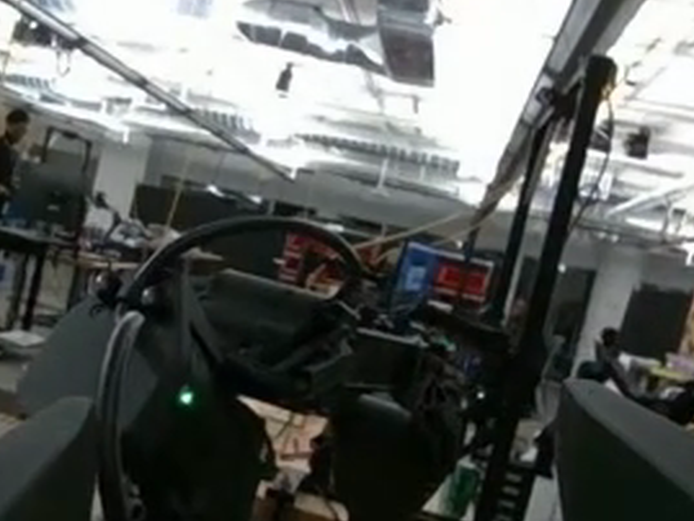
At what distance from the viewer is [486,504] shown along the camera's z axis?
6.108ft

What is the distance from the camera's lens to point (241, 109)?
5764 mm

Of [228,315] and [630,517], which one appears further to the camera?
[228,315]

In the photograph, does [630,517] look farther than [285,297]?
No

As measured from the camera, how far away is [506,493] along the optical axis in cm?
188.9

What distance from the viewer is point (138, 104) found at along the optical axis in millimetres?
5776

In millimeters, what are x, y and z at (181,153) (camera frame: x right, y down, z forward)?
(-1179, -759, 5865)

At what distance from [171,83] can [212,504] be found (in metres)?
5.656

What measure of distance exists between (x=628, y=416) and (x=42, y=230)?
605.3cm

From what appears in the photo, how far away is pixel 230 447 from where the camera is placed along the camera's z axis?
0.365 metres

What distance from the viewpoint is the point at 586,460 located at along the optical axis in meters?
0.097

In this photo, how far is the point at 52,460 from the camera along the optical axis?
0.082m

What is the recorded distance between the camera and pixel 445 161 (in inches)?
225.49

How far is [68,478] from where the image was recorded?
85 mm

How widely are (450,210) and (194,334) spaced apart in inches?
214.27

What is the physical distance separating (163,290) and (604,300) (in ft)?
18.525

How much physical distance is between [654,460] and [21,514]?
6.0 centimetres

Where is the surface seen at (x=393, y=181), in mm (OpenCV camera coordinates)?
(291, -526, 5775)

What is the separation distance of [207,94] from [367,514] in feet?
17.725

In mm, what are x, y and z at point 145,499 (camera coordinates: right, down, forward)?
(-85, 101, 341)
